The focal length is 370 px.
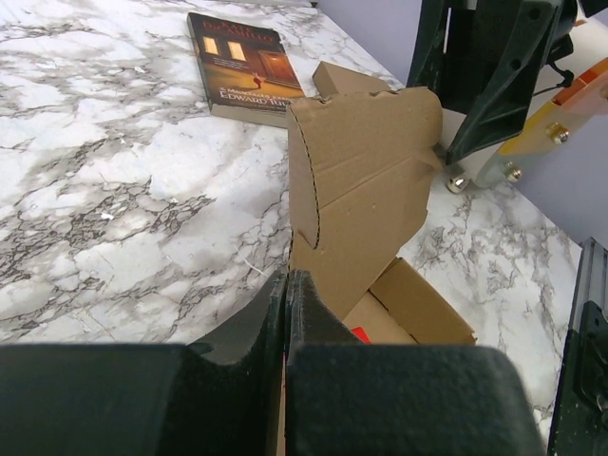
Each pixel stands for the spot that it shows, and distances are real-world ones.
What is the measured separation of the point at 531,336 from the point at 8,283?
0.507 m

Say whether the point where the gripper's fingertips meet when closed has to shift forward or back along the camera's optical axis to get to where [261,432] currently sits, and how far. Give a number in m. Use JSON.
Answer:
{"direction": "back", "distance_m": 0.084}

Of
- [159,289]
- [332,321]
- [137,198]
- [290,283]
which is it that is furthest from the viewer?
[137,198]

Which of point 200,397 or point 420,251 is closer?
point 200,397

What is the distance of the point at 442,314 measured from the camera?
32.6 cm

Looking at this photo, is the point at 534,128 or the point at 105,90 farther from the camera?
the point at 534,128

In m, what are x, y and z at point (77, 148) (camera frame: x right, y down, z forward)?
(-0.190, -0.070, 0.305)

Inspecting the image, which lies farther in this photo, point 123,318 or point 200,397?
point 123,318

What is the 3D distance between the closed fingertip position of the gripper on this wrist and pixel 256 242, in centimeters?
18.8

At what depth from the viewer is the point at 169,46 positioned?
0.452 m

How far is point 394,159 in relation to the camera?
0.240 m

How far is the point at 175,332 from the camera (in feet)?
0.833

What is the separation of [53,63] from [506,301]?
557 mm

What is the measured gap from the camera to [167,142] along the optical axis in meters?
0.356

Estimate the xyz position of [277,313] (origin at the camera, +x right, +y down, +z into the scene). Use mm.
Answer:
(-8, 21, 100)

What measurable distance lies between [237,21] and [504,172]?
473 mm

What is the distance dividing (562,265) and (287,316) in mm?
646

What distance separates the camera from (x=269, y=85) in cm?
46.5

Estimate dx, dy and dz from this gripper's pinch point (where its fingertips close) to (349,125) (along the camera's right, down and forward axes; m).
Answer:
(0.027, -0.071, 0.032)

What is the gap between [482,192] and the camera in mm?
614

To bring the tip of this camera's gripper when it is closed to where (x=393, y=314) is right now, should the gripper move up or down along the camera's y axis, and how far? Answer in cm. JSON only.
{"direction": "down", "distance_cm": 5.9}

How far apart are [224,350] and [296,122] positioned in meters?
0.104

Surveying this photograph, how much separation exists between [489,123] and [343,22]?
64.8cm

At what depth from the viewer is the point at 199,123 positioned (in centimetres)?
39.3

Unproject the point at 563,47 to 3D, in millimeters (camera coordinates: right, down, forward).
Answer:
(205, -148, 295)

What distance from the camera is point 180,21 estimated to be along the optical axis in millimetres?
499

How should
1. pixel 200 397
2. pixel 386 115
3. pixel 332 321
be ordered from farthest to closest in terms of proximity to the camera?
pixel 386 115
pixel 332 321
pixel 200 397
